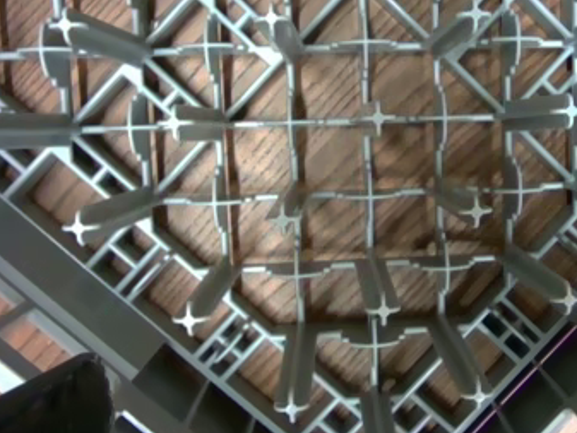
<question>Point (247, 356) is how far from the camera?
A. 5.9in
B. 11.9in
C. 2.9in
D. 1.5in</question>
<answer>B</answer>
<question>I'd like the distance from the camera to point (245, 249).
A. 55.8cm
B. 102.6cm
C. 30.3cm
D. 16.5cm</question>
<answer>C</answer>
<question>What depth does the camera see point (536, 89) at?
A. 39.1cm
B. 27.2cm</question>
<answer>B</answer>
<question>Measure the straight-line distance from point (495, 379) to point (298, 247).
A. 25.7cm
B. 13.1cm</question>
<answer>B</answer>
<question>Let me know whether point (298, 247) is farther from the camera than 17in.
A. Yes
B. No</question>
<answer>B</answer>
